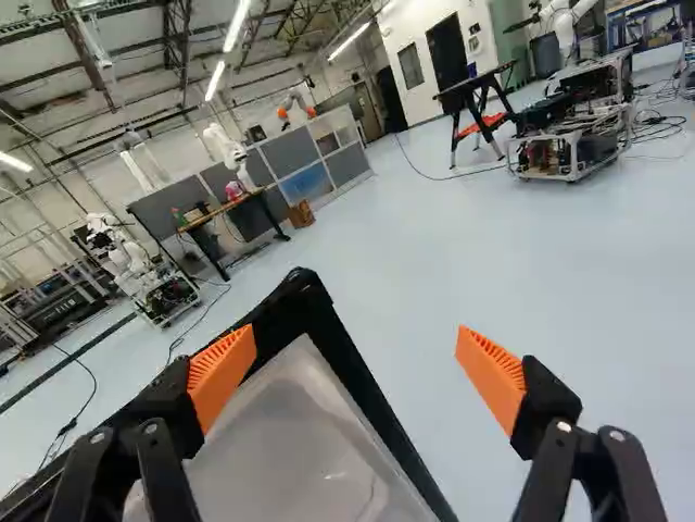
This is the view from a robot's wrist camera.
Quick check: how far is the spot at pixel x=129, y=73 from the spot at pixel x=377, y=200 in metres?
Around 7.48m.
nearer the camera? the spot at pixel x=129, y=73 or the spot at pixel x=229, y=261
The spot at pixel x=229, y=261 sits closer.
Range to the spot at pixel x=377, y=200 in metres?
The depth is 3.43m.
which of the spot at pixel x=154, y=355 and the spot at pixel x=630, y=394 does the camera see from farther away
I think the spot at pixel x=154, y=355.
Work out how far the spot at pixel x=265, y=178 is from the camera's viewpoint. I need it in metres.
3.73m from the camera.
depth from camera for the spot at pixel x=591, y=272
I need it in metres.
Approximately 1.15m.
